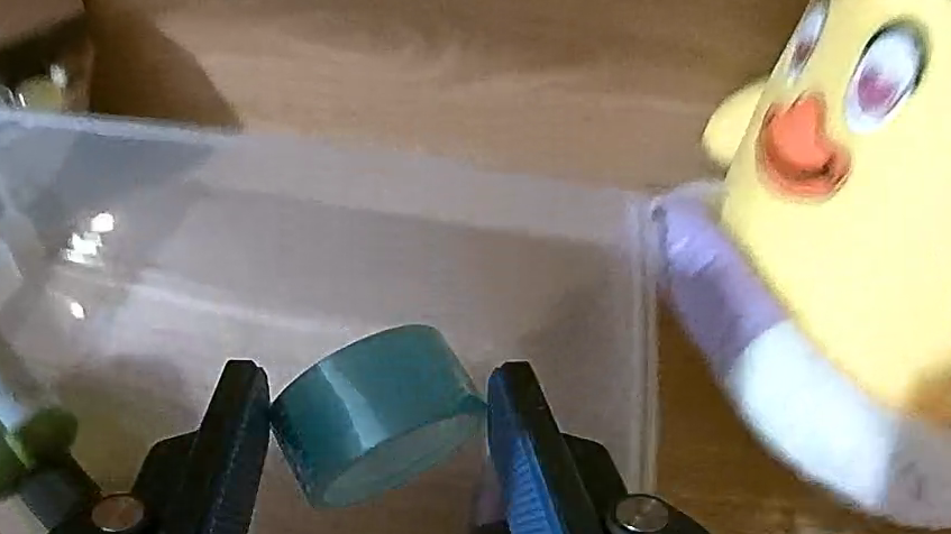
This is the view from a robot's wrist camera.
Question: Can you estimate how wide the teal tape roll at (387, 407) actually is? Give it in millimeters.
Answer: 35 mm

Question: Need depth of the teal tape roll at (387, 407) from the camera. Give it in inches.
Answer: 4.4 in

